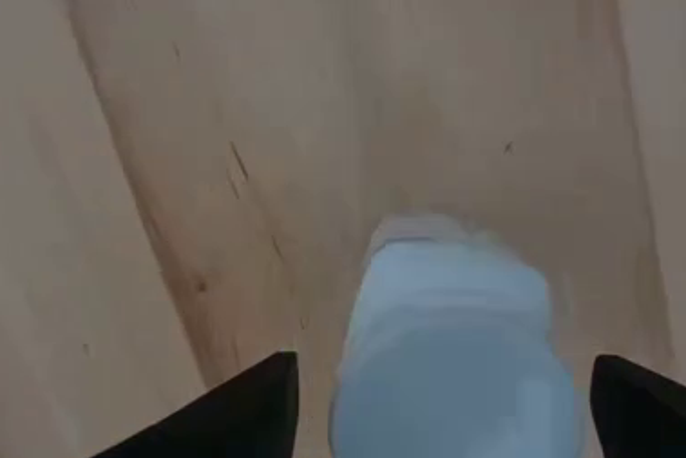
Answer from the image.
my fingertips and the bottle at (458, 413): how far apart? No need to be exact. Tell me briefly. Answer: About 0.02 metres.
